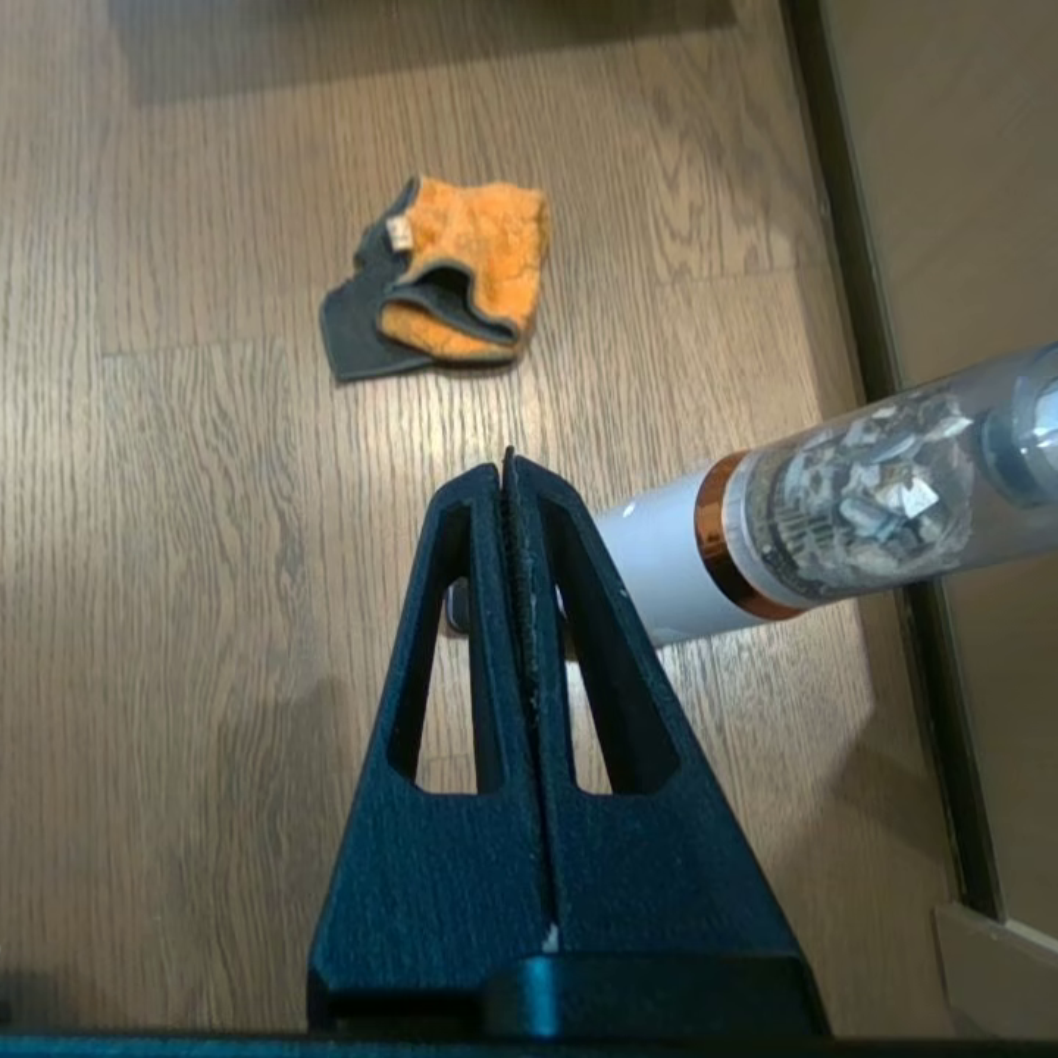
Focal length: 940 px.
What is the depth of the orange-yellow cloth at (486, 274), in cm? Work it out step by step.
Real span ≈ 8.3 cm
Opposite edges: (410, 257), (539, 286)
Span in pixels = √((539 − 410)² + (286 − 257)²) = 132 px
Depth = focal length × real span ÷ span in pixels = 940 × 8.3 ÷ 132 = 59.1 cm
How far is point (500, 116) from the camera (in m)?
0.660
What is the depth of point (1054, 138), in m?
0.404
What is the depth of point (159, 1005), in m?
0.573
